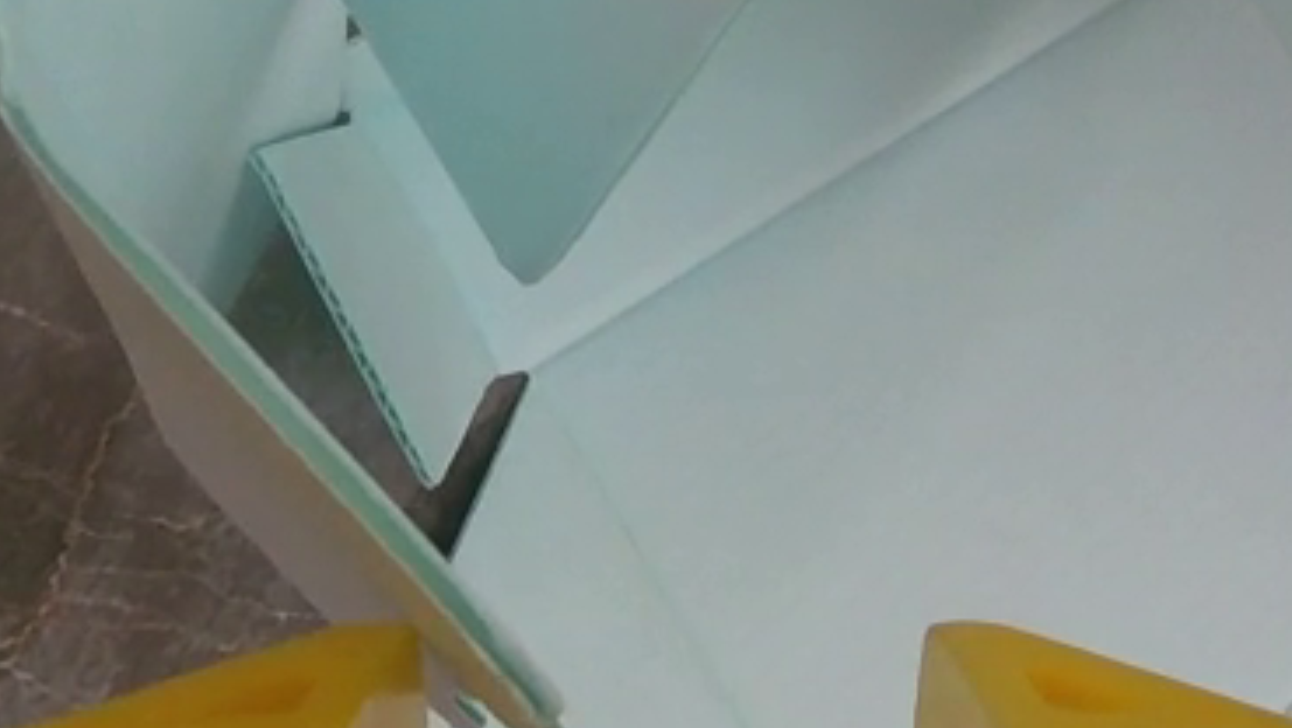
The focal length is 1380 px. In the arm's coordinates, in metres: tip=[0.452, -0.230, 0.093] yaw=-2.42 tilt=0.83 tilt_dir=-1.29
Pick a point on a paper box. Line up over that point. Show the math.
Paper box: at (719, 22)
Spot straight below the gripper: (402, 639)
Error right in the picture ≈ -0.007 m, after correcting for the viewing angle (in raw pixels, the point is right of the landing spot)
Error up in the picture ≈ 0.038 m
Picture right, in the arm's axes = (cos(yaw), sin(yaw)) = (cos(-2.42), sin(-2.42)) = (-0.751, -0.661)
Picture up, in the arm's axes = (-sin(yaw), cos(yaw)) = (0.661, -0.751)
Move = error right × picture right + error up × picture up = -0.007 × (-0.751, -0.661) + 0.038 × (0.661, -0.751) = (0.030, -0.024) m
Target = tip + move = (0.452, -0.230) + (0.030, -0.024) = (0.482, -0.254) m
Distance to move = √(0.030² + (-0.024)²) = 0.038 m
Lined up to begin with (within 0.02 m)? 0.038 ≥ 0.02, so no
